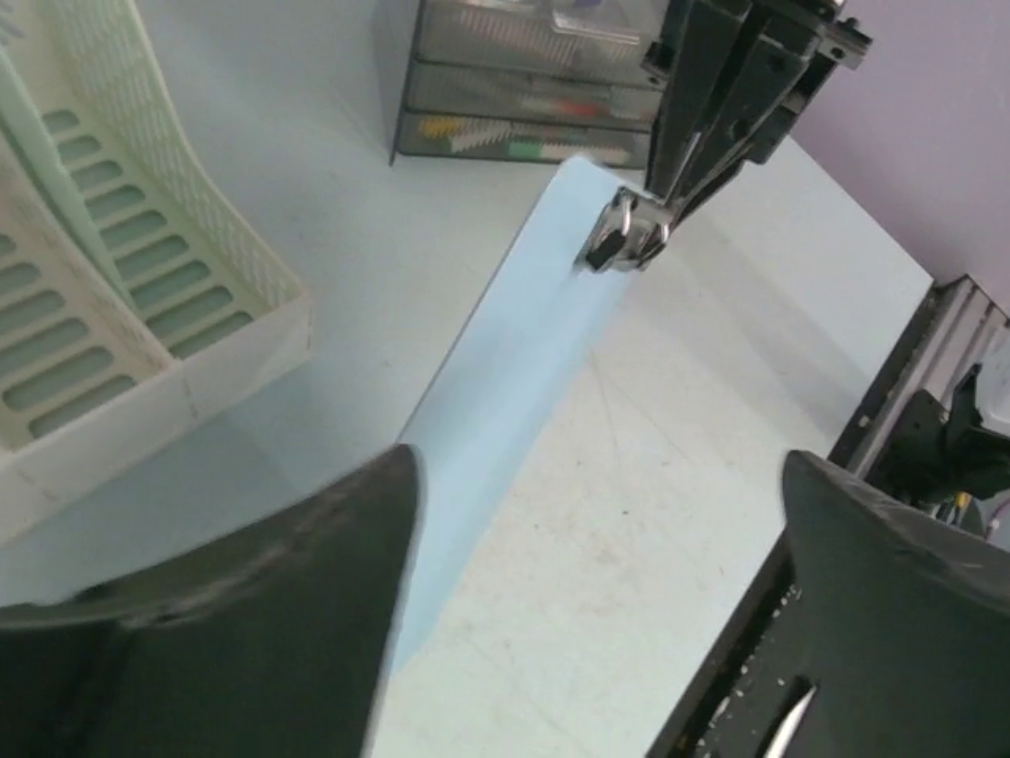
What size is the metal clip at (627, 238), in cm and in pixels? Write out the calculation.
Actual span ≈ 3.6 cm
Opposite edges: (611, 269), (649, 198)
Span in the image = √((649 - 611)² + (269 - 198)²) = 81 px
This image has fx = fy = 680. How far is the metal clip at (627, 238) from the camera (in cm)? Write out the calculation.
Depth = focal length · actual span / span in the image = 680 · 3.6 / 81 = 30.2 cm
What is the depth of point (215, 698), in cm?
7.2
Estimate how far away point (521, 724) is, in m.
0.43
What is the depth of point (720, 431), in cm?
58.9
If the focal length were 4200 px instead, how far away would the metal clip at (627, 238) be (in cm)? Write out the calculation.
Depth = focal length · actual span / span in the image = 4200 · 3.6 / 81 = 186.7 cm
